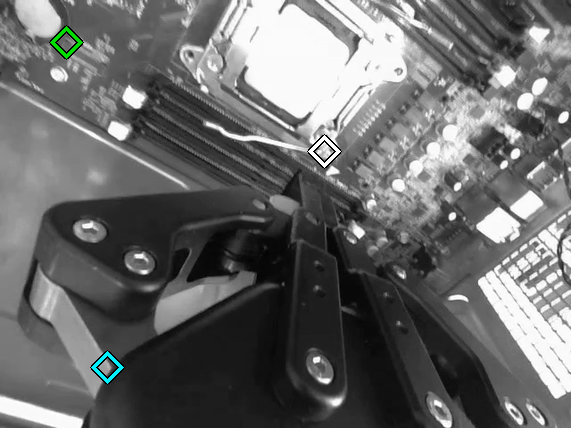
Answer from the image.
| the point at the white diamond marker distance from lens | 21 cm |
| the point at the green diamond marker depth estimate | 18 cm |
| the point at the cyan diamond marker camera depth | 6 cm |
